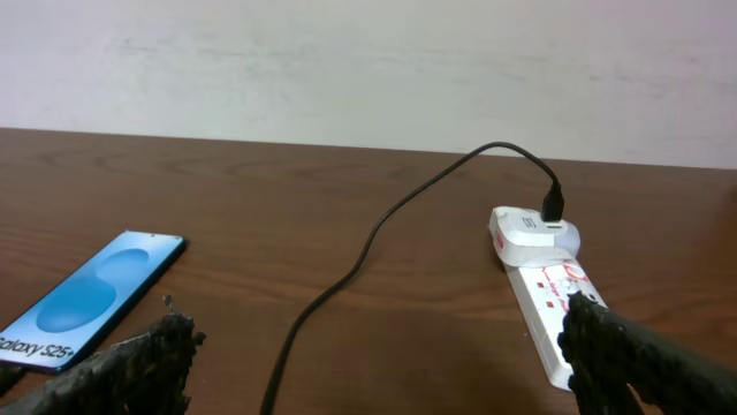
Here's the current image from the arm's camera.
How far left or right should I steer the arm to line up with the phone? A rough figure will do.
Left by 23 cm

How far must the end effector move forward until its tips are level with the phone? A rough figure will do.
13 cm

